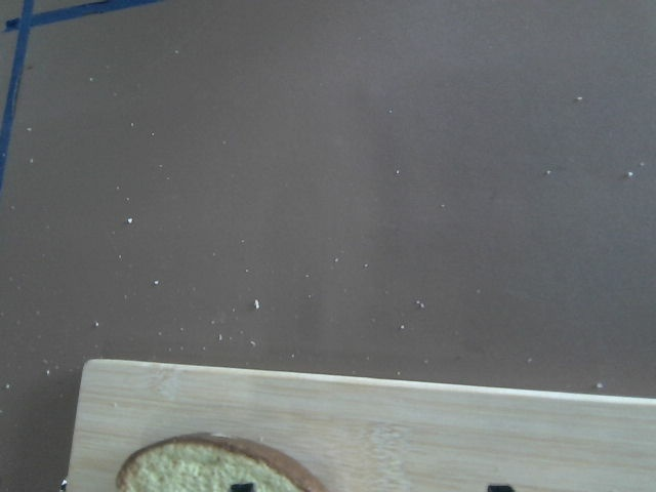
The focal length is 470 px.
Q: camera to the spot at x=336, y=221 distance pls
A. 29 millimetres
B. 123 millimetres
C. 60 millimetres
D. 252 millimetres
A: D
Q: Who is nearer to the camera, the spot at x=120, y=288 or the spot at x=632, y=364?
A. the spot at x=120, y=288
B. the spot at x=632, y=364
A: B
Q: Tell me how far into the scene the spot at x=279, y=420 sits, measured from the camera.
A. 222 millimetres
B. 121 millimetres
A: A
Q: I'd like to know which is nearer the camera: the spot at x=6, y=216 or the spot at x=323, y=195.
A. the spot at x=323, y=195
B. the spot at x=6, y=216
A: A
